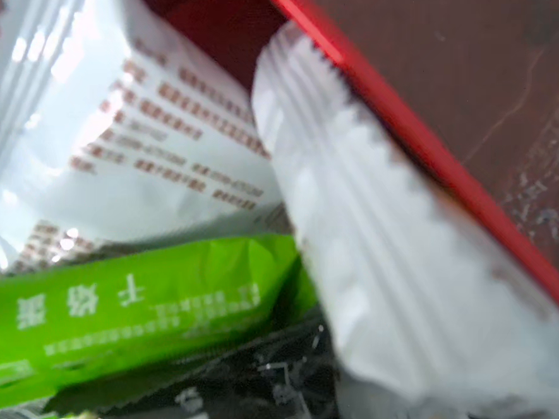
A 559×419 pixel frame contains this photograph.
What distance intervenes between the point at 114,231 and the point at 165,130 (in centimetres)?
2.1

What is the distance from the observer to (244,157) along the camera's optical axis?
0.229ft

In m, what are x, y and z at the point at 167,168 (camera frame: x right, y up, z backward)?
(-0.018, 0.006, -0.068)

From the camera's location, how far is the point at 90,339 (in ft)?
0.223

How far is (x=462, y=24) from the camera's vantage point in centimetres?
10.9

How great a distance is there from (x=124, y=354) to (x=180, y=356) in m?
0.010

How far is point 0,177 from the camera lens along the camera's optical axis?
61 millimetres

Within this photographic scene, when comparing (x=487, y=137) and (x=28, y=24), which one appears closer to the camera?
(x=28, y=24)

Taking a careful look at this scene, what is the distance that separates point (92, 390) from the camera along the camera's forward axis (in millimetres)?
75

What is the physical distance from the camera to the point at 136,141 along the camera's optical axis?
0.063 meters

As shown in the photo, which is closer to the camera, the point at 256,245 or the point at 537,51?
the point at 256,245

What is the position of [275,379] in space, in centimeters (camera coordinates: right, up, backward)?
(-0.1, -2.9, -7.7)

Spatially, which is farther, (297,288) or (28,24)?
(297,288)

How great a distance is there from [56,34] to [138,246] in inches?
1.41

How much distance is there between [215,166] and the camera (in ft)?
0.228

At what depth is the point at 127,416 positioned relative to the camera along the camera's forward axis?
7.3 centimetres
